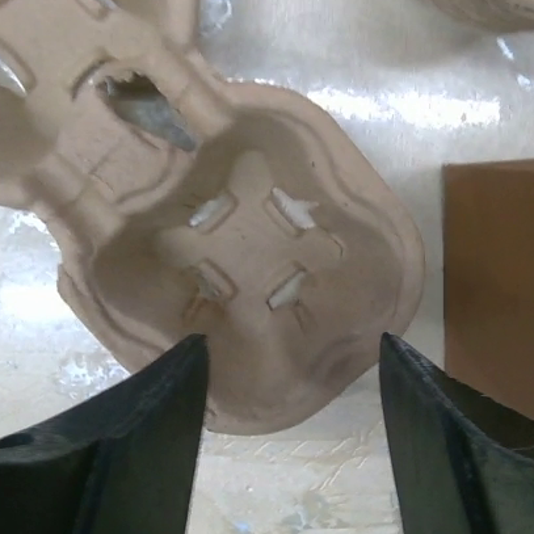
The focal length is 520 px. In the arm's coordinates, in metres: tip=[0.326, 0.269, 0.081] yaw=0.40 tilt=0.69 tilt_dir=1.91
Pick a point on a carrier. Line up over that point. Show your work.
Carrier: pixel (248, 251)
Spot straight below the gripper: (286, 297)
Gap right in the image ≈ -0.015 m
Gap up in the image ≈ 0.021 m
Image right, in the arm's axes = (cos(yaw), sin(yaw)) = (cos(0.40), sin(0.40)) = (0.921, 0.389)
Image up, in the arm's axes = (-sin(yaw), cos(yaw)) = (-0.389, 0.921)
Move = gap right × image right + gap up × image up = -0.015 × (0.921, 0.389) + 0.021 × (-0.389, 0.921) = (-0.022, 0.014) m
New position = tip + move = (0.326, 0.269) + (-0.022, 0.014) = (0.304, 0.283) m
Distance to move = √((-0.022)² + 0.014²) = 0.026 m
Lined up already (within 0.02 m)? 0.026 ≥ 0.02, so no
